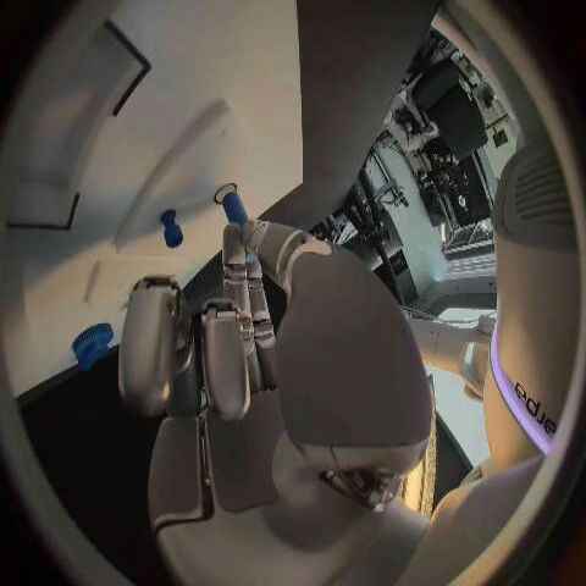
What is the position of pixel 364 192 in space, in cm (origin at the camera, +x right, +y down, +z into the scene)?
(27.2, -28.7, 51.1)

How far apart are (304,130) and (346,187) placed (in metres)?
0.318

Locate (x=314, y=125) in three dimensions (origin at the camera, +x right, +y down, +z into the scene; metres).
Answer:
(0.025, -0.130, 0.127)

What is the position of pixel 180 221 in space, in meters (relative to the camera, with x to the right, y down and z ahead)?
(-0.092, -0.048, 0.116)

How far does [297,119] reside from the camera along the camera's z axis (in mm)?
108

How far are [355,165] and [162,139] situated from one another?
13.47 inches

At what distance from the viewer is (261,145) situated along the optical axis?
0.377 feet

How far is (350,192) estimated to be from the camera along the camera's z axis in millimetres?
472

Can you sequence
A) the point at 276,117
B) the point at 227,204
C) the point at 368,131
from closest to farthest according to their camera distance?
the point at 276,117, the point at 227,204, the point at 368,131

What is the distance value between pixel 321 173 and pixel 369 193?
388mm

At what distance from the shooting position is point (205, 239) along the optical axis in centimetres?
17.9

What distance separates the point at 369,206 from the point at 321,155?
42.7cm

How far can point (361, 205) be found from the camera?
0.498 m

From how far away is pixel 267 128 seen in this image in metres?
0.102

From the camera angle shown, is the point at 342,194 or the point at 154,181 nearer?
the point at 154,181

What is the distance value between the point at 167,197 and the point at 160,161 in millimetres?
26

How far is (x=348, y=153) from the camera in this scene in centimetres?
21.9

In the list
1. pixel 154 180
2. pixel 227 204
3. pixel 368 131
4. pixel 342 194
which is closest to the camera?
pixel 154 180

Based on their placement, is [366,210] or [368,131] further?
[366,210]

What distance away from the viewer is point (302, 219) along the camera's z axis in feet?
1.341

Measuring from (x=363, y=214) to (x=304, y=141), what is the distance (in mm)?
454

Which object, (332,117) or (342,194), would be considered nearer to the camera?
(332,117)

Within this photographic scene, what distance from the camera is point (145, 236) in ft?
0.319
